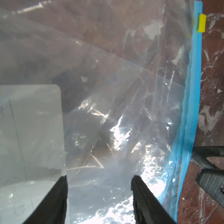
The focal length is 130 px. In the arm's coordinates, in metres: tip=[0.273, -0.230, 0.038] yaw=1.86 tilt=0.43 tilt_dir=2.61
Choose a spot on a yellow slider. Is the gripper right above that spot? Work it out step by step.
Yellow slider: pixel (202, 22)
Spot straight below the gripper: (91, 161)
Offset right in the picture ≈ 0.109 m
Offset up in the picture ≈ 0.123 m
Picture right, in the arm's axes = (cos(yaw), sin(yaw)) = (cos(1.86), sin(1.86)) = (-0.285, 0.958)
Picture up, in the arm's axes = (-sin(yaw), cos(yaw)) = (-0.958, -0.285)
Move = offset right × picture right + offset up × picture up = 0.109 × (-0.285, 0.958) + 0.123 × (-0.958, -0.285) = (-0.149, 0.069) m
New position = tip + move = (0.273, -0.230) + (-0.149, 0.069) = (0.124, -0.161) m
Length of the move = √((-0.149)² + 0.069²) = 0.164 m
Lined up (within 0.02 m)? 0.164 ≥ 0.02, so no
